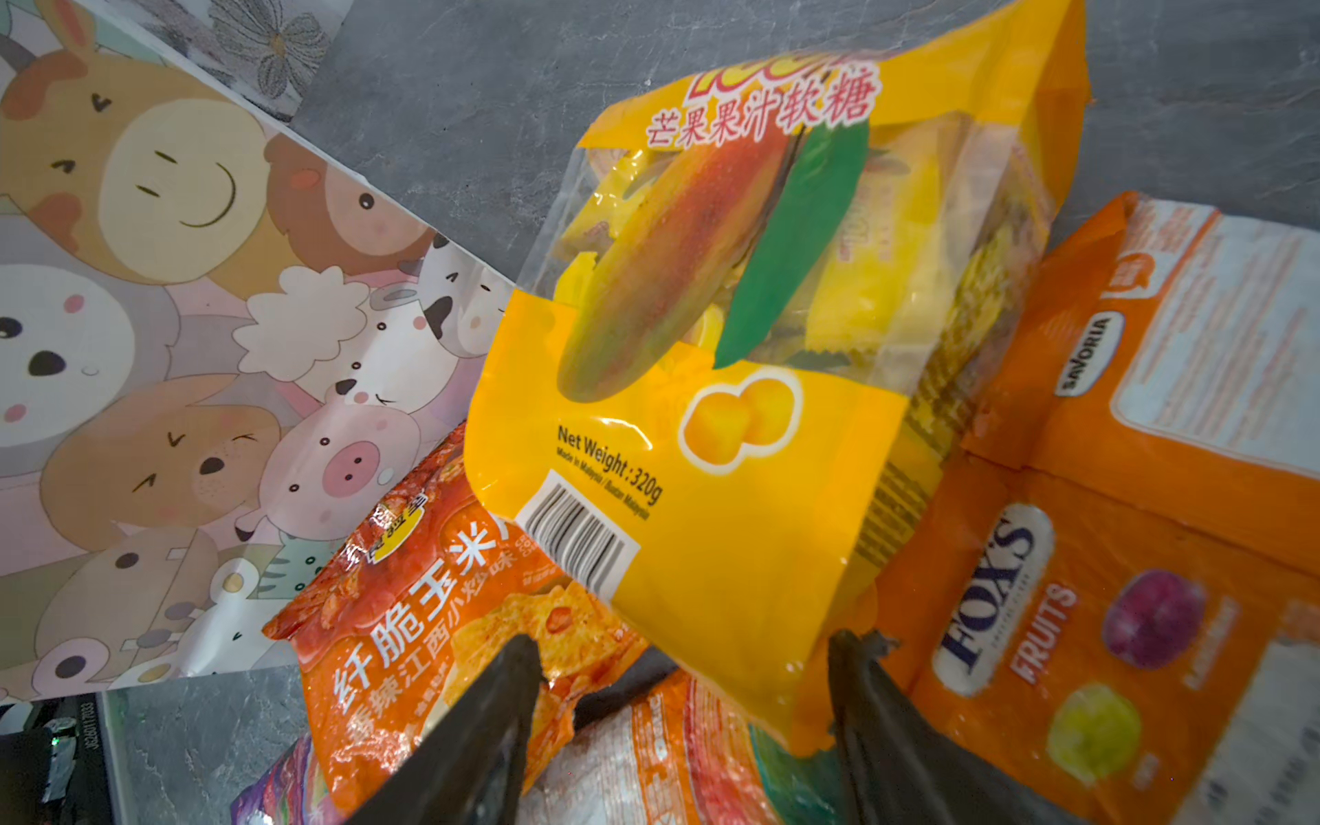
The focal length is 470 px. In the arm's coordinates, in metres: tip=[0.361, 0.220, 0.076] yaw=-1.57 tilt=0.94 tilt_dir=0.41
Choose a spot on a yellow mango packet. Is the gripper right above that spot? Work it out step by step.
Yellow mango packet: at (726, 496)
Going straight down, the gripper lands at: (672, 662)
Gap right in the picture: about 0.015 m
Gap up in the picture: about 0.030 m
Picture right, in the arm's axes = (cos(yaw), sin(yaw)) = (cos(-1.57), sin(-1.57)) = (0.001, -1.000)
Picture up, in the arm's axes = (-sin(yaw), cos(yaw)) = (1.000, 0.001)
Move = gap right * picture right + gap up * picture up = 0.015 * (0.001, -1.000) + 0.030 * (1.000, 0.001) = (0.030, -0.015) m
Goal = tip + move = (0.361, 0.220) + (0.030, -0.015) = (0.391, 0.205) m
Distance to move = sqrt(0.030^2 + (-0.015)^2) = 0.034 m
Lined up (within 0.02 m)? 0.034 >= 0.02, so no
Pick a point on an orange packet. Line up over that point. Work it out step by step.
Orange packet: at (437, 582)
Going straight down, the gripper lands at: (672, 662)
Gap right in the picture: about -0.099 m
Gap up in the picture: about 0.015 m
Picture right, in the arm's axes = (cos(yaw), sin(yaw)) = (cos(-1.57), sin(-1.57)) = (0.001, -1.000)
Picture up, in the arm's axes = (-sin(yaw), cos(yaw)) = (1.000, 0.001)
Move = gap right * picture right + gap up * picture up = -0.099 * (0.001, -1.000) + 0.015 * (1.000, 0.001) = (0.015, 0.099) m
Goal = tip + move = (0.361, 0.220) + (0.015, 0.099) = (0.376, 0.319) m
Distance to move = sqrt(0.015^2 + 0.099^2) = 0.100 m
Lined up before the move (within 0.02 m)? 0.100 >= 0.02, so no
